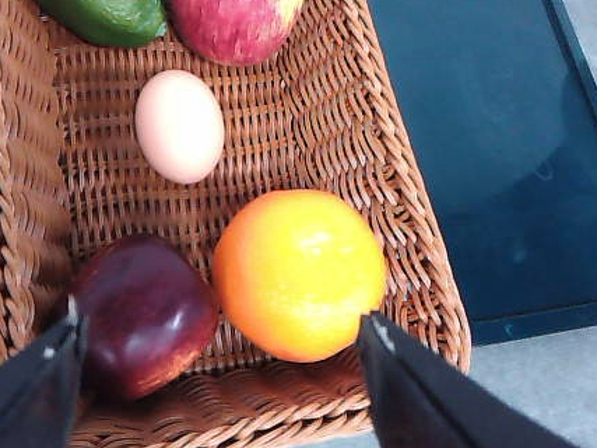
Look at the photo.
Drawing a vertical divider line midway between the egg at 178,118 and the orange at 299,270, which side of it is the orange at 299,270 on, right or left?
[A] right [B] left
A
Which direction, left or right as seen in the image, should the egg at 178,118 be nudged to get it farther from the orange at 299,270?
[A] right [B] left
B
